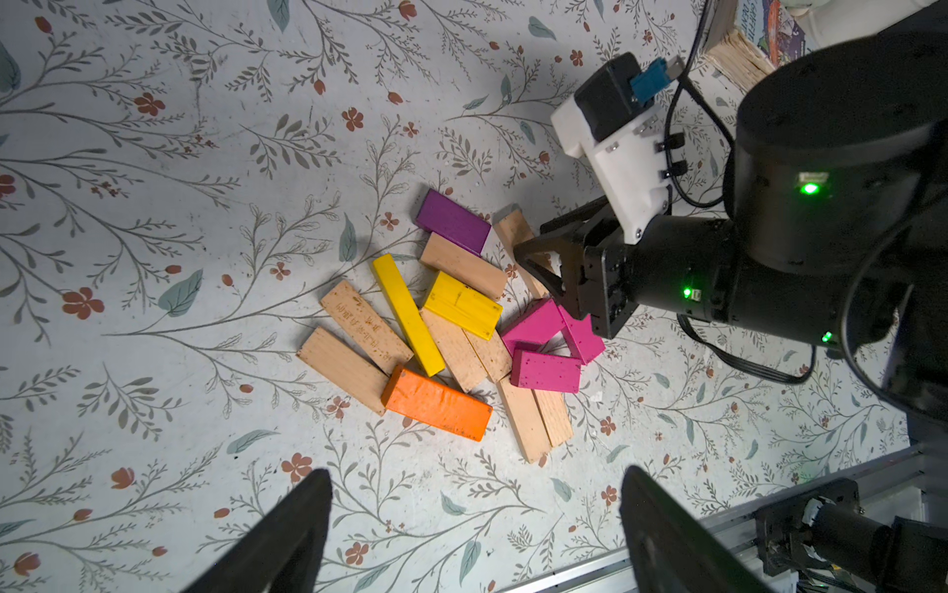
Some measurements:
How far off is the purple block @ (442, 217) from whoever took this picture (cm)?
About 26.9 cm
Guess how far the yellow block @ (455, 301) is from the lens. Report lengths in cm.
About 25.5 cm
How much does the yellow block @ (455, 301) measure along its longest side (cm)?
About 5.8 cm
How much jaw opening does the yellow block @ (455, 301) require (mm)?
About 28 mm
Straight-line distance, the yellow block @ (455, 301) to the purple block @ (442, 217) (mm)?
About 66 mm
